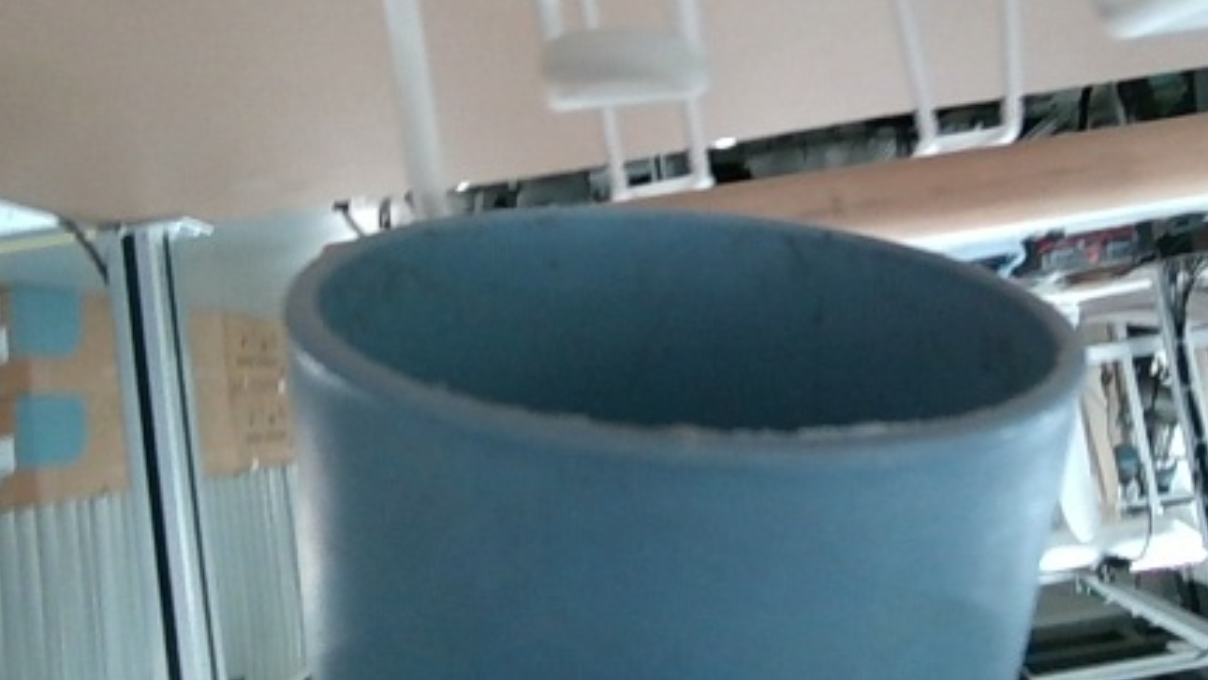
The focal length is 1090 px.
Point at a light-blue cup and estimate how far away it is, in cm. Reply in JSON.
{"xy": [678, 498], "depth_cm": 7.5}
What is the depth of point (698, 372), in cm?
13.7
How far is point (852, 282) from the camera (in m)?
0.131
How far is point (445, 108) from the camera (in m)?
0.660
